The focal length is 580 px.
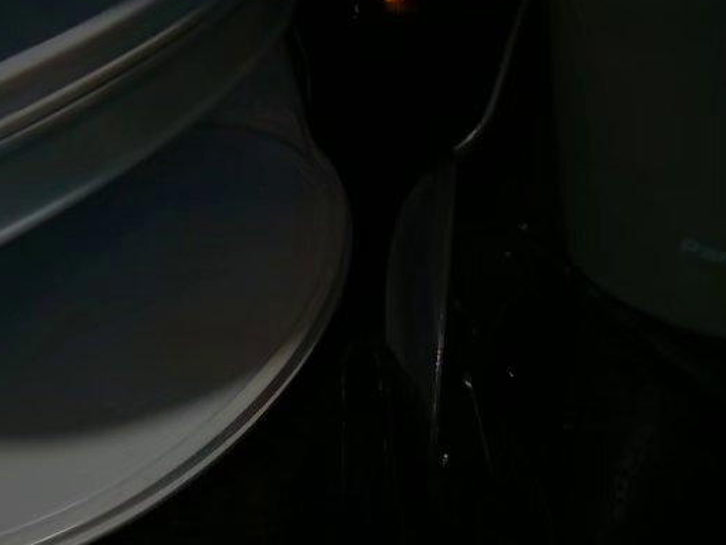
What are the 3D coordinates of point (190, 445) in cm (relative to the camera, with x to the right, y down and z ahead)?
(-5.1, 5.2, 17.1)

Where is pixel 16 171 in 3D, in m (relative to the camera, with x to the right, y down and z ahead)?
(-0.066, -0.019, 0.107)

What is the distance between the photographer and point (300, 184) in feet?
0.814

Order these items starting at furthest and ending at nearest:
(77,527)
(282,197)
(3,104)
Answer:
(282,197)
(77,527)
(3,104)

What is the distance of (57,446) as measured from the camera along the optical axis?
178mm

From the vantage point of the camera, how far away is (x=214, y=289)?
22.2 centimetres

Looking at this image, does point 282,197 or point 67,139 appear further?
point 282,197

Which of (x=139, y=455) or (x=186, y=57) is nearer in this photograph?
(x=186, y=57)

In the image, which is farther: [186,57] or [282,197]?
[282,197]

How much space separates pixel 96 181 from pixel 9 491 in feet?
0.367

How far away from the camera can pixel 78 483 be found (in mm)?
167

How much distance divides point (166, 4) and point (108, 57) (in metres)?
0.016

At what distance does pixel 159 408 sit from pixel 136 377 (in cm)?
1.8

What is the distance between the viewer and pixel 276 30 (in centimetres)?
14.9

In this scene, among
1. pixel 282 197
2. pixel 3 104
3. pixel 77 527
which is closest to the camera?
pixel 3 104

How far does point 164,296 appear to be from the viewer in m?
0.222

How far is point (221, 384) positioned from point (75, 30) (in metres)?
0.117

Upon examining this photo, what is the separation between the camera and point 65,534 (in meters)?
0.157

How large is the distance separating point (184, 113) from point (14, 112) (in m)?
0.037

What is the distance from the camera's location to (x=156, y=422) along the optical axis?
17.9 centimetres

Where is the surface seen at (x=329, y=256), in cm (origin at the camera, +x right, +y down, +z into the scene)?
(-1.2, -0.6, 20.7)

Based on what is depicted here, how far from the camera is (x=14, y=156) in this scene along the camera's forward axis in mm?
105
